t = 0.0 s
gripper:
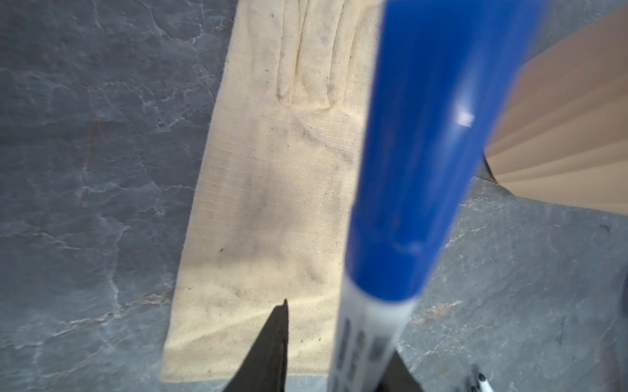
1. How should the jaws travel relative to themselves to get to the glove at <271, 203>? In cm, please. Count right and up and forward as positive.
[-2.6, 2.4, 5.4]
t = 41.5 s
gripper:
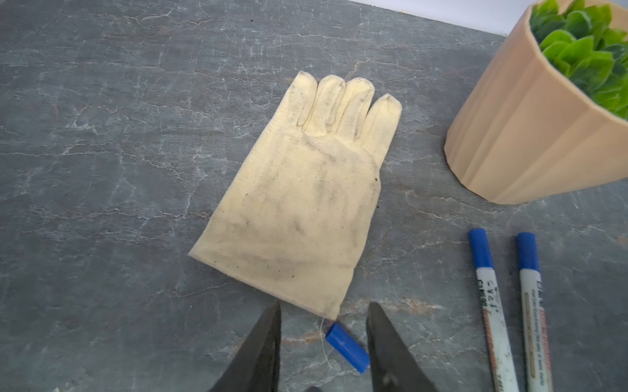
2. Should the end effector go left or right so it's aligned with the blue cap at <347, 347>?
right
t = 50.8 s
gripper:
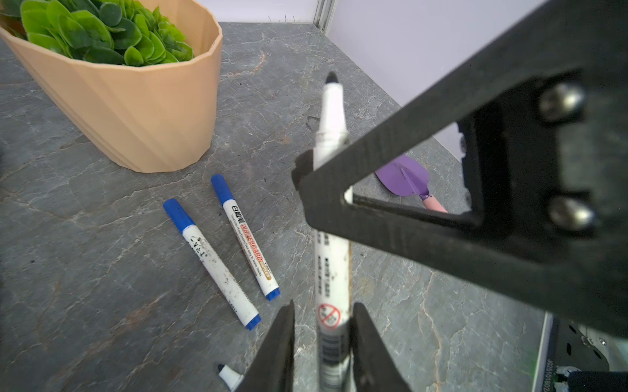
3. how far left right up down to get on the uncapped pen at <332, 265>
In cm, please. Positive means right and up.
[0.6, 3.4]
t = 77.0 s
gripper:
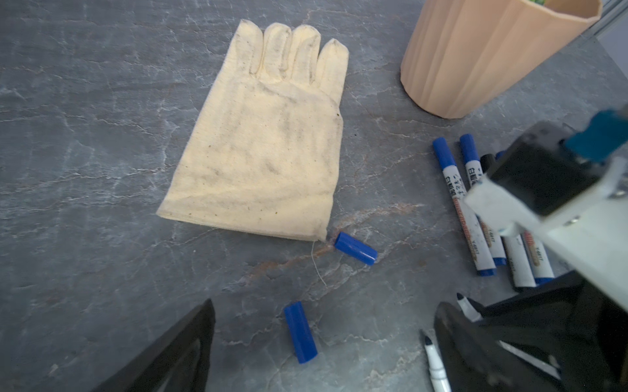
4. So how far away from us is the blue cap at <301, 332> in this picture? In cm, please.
15.1
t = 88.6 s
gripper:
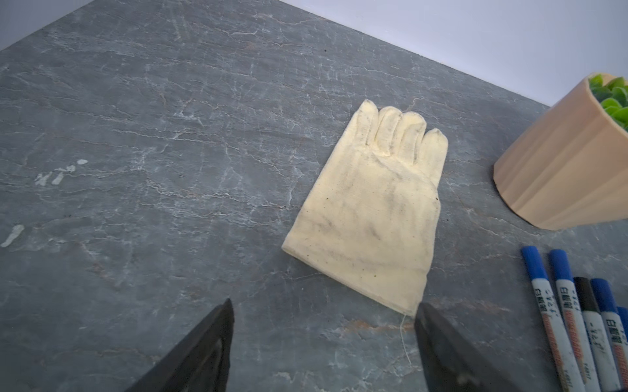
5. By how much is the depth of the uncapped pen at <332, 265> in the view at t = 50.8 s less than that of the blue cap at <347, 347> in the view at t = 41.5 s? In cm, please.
9.0
